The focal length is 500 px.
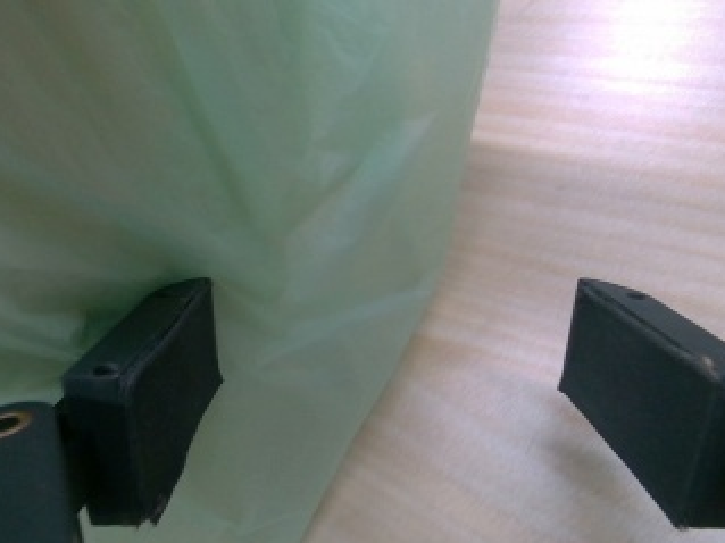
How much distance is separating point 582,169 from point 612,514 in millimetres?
99

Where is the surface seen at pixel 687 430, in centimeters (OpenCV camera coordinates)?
(4.5, 2.2, 6.9)

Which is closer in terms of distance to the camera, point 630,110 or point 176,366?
point 176,366

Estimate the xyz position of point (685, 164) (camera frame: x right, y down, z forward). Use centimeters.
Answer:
(9.5, -3.2, 14.8)

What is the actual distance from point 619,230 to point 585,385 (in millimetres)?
69

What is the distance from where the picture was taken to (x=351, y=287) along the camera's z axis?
140mm

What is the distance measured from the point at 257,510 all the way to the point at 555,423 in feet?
0.24

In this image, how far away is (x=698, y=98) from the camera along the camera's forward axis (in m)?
0.16

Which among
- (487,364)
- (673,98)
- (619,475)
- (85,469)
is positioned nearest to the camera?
(85,469)

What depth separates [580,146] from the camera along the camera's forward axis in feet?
0.53

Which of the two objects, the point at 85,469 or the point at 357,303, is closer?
the point at 85,469

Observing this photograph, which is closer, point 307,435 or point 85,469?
point 85,469

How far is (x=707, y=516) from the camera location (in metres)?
0.07

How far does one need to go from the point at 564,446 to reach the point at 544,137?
0.10 m

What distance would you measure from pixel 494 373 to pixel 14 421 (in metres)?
0.11

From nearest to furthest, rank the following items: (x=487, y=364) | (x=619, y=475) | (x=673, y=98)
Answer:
(x=619, y=475) < (x=487, y=364) < (x=673, y=98)

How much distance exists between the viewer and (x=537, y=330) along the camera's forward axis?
0.445 ft

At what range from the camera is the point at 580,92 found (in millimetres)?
174

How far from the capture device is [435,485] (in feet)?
0.40

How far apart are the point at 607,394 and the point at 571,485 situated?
4.1cm

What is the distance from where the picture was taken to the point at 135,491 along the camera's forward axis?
0.07m

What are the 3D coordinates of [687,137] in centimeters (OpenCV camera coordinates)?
(9.9, -4.1, 15.3)

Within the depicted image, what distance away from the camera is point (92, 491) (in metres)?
0.07
